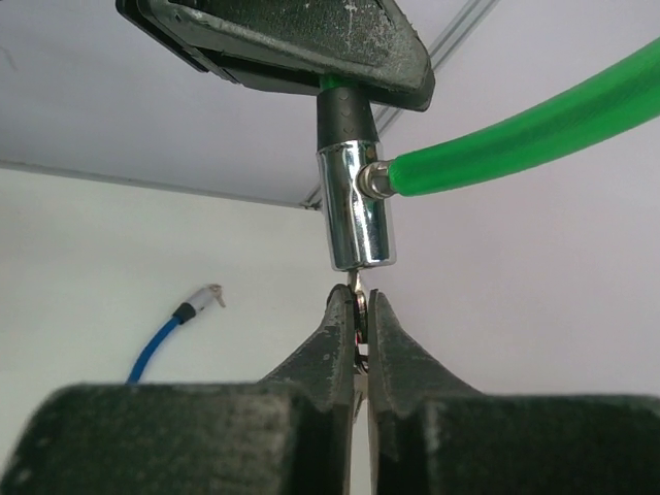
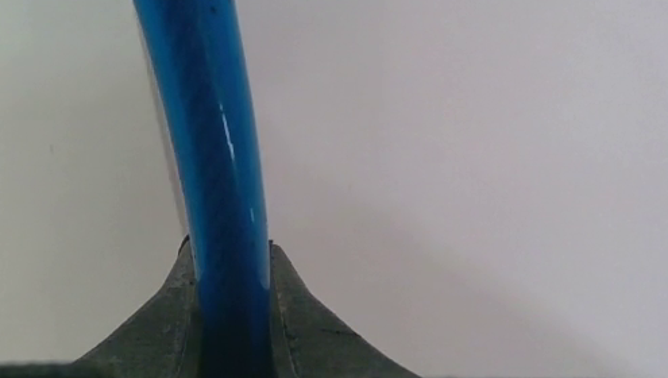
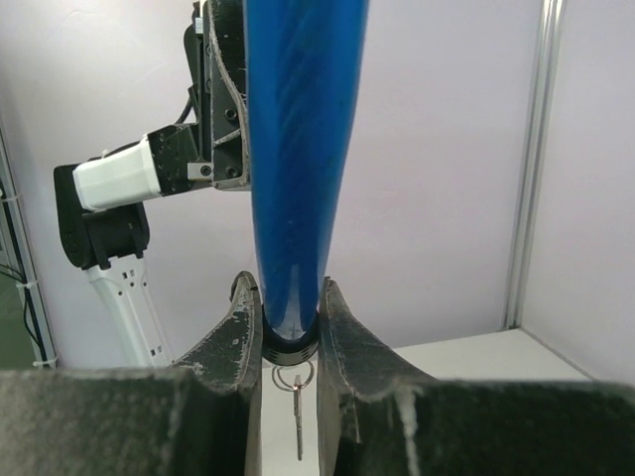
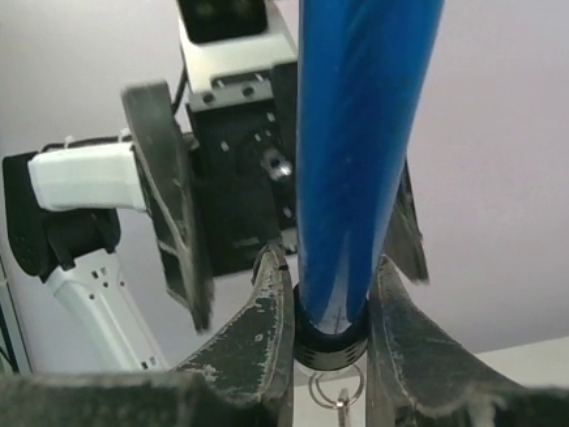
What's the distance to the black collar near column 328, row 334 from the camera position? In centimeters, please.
I'd say 11.1cm.
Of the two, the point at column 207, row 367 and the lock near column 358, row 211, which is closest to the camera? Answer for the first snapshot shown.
Should be the lock near column 358, row 211.
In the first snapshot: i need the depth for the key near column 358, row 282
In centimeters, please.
Estimated at 14.1cm.
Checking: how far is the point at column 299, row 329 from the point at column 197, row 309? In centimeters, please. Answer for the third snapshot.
It comes to 81.4cm.
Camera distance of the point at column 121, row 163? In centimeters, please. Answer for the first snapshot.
Maybe 75.0cm.
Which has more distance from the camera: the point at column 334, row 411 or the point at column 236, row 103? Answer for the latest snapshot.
That's the point at column 334, row 411.
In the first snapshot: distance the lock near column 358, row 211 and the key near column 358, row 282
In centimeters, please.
I'd say 2.2cm.
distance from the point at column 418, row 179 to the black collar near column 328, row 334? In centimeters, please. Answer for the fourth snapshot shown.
approx 78.7cm
